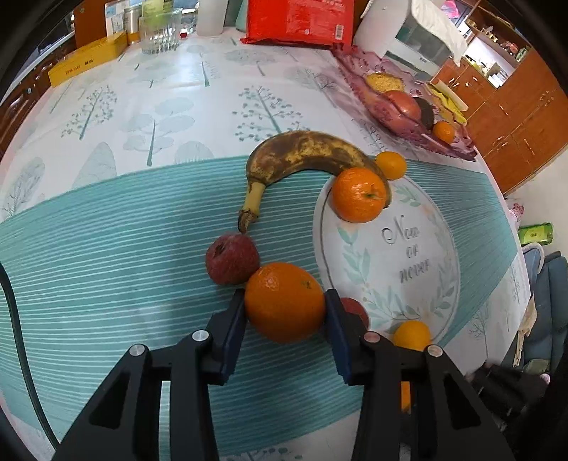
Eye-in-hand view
Question: What does the big orange at pixel (284, 303) measure across (cm)?
Answer: 4.0cm

Question: how far apart the big orange at pixel (284, 303) and the teal placemat at pixel (105, 266)
I need it in cm.
Answer: 13.0cm

Question: Depth of the big orange at pixel (284, 303) from the viewer (cm)?
Answer: 10.1cm

Question: i need the depth for the banana at pixel (284, 154)
I need it in cm.
Answer: 15.9cm

